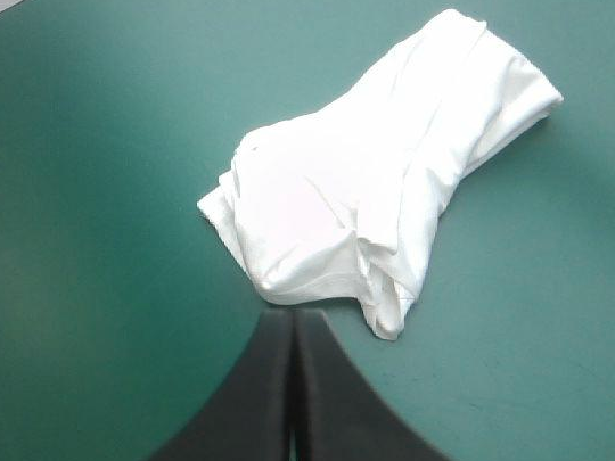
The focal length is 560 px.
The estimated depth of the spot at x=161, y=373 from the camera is 43.0 cm.
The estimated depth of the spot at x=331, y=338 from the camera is 10.2 cm.
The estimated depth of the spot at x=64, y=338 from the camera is 44.7 cm.
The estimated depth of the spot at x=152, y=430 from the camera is 41.7 cm.
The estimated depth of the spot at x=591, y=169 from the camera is 44.8 cm.
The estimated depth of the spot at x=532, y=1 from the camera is 50.3 cm.
